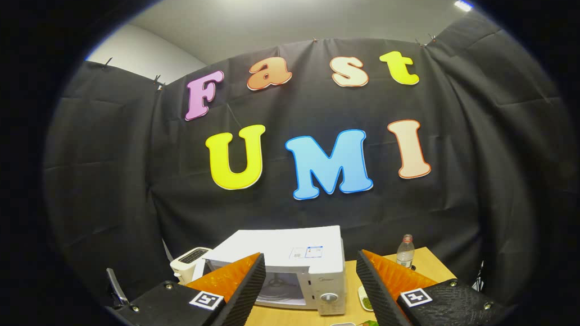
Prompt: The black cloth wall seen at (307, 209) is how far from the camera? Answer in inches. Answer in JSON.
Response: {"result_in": 30.1}

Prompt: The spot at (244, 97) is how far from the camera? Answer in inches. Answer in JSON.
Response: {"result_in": 32.6}

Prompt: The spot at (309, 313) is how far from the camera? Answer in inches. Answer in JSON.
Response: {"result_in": 14.2}

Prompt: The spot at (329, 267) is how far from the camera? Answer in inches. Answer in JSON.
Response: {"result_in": 12.9}

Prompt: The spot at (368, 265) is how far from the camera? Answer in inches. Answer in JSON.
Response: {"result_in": 4.0}

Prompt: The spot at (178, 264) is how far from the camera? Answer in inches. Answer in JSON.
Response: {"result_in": 19.5}

